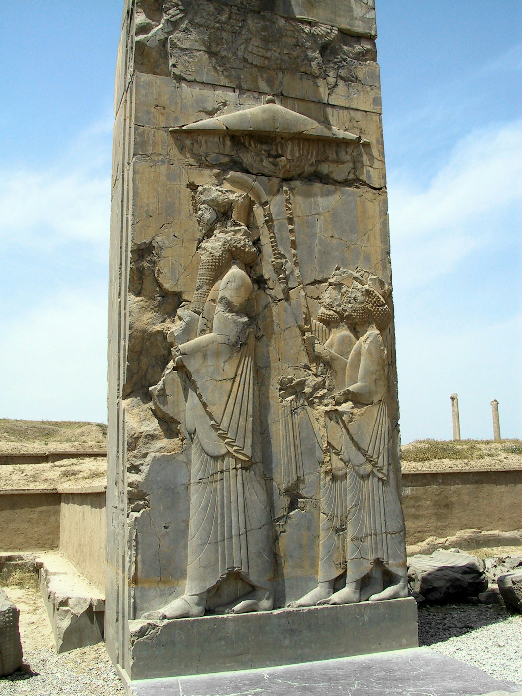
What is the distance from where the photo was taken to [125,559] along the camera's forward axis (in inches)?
183

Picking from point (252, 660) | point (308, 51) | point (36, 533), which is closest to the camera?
point (252, 660)

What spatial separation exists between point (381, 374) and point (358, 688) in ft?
7.54

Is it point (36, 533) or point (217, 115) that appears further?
point (36, 533)

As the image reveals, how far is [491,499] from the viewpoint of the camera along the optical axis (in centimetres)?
1057

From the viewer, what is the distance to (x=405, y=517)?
1025 cm

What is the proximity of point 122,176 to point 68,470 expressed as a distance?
7.71 m

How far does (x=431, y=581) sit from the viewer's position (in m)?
6.82

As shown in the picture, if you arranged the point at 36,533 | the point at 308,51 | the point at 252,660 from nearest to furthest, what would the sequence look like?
the point at 252,660
the point at 308,51
the point at 36,533

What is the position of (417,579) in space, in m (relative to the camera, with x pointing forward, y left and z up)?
(7.05, -1.70, -2.52)

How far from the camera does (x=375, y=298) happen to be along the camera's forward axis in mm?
5398

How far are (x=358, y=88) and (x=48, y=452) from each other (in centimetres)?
984

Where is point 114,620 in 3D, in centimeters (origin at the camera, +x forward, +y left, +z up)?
(495, 112, -208)

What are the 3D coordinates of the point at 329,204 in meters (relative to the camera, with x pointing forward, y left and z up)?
(5.55, -0.59, 1.23)

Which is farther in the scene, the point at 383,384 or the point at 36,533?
the point at 36,533

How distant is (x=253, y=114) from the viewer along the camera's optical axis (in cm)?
529

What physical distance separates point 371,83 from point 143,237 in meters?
2.64

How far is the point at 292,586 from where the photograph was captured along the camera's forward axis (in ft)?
16.0

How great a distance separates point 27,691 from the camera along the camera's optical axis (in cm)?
444

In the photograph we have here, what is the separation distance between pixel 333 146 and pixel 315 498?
2985 mm

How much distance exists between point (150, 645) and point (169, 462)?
4.01 feet

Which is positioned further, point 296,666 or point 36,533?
point 36,533

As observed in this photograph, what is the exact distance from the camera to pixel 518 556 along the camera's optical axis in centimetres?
840
